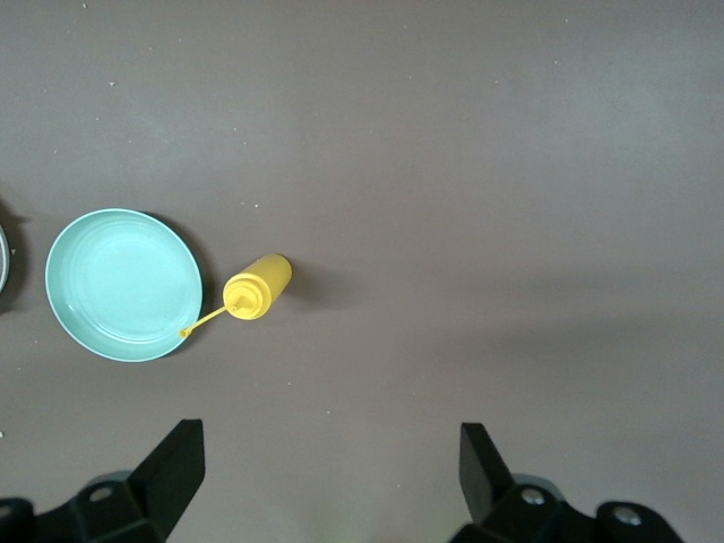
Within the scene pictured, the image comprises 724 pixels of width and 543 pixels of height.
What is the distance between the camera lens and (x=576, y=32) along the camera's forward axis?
505 millimetres

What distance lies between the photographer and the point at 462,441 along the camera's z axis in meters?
0.143

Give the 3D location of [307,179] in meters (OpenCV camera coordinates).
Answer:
(-0.072, -0.116, 0.543)

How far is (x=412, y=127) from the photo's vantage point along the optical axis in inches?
20.81

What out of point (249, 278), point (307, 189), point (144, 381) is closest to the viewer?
point (249, 278)

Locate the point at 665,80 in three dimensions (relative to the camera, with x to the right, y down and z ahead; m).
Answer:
(0.356, -0.228, 0.513)

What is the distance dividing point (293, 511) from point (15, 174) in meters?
0.588

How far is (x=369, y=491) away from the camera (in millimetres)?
628

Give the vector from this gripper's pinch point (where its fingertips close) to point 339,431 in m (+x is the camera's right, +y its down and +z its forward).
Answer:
(-0.024, 0.161, 0.445)

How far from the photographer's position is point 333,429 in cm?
60.9

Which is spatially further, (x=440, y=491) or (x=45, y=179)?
(x=440, y=491)

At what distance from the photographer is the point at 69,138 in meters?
0.538

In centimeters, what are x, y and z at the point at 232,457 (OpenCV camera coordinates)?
(-18.9, 26.3, 62.1)

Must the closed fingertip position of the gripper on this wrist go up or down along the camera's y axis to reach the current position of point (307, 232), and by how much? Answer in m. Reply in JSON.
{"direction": "up", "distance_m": 0.111}

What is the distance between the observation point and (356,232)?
55.4 centimetres

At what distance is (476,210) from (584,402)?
30.4 cm

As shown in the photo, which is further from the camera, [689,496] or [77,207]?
[689,496]

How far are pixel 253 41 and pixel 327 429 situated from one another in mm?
507

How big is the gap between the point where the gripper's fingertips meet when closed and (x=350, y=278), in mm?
406

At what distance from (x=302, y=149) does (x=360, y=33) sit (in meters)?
0.150

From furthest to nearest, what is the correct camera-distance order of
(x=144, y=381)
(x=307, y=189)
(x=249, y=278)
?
(x=144, y=381)
(x=307, y=189)
(x=249, y=278)

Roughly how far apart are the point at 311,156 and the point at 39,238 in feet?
1.221

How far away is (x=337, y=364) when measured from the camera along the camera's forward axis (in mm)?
589

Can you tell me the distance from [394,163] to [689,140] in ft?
1.177

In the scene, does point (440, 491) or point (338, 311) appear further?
point (440, 491)

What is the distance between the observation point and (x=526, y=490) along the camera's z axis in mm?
105

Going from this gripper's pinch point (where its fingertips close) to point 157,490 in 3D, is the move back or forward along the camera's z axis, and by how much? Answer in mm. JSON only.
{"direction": "back", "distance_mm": 47}
